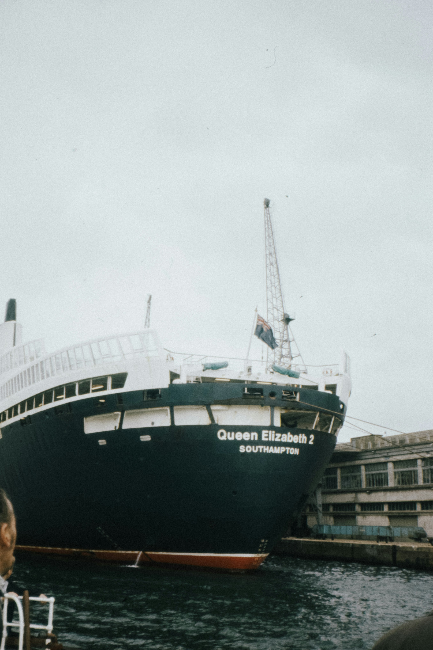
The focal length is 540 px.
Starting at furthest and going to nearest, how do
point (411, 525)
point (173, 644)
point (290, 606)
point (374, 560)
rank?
point (411, 525)
point (374, 560)
point (290, 606)
point (173, 644)

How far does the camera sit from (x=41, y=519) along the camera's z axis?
32531 millimetres

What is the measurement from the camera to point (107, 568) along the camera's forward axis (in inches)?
1057

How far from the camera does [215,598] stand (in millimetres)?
19594

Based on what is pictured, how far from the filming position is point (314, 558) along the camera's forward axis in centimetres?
4091

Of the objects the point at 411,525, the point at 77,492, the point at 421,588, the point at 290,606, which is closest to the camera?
the point at 290,606

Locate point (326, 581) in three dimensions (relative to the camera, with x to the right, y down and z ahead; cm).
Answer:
(546, 1267, 2647)

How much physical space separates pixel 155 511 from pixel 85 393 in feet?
24.1

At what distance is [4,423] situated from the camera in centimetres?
3684

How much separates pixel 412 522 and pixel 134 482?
1296 inches

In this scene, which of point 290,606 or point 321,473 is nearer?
point 290,606

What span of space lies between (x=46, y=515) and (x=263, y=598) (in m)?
16.7

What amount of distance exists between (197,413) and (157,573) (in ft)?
24.7

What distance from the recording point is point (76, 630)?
14.9 metres

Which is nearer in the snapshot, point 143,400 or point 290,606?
point 290,606

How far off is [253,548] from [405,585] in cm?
729

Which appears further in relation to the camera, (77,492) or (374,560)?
(374,560)

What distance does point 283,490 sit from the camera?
2614 cm

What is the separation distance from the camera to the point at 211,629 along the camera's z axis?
15.5 metres

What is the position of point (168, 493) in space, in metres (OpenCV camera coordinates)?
(-2.30, 8.01, 25.44)

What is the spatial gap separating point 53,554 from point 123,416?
42.0 ft

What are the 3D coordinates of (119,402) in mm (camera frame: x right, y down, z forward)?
(-4860, 3869, 26703)

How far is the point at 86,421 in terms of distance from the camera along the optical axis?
27.7 m
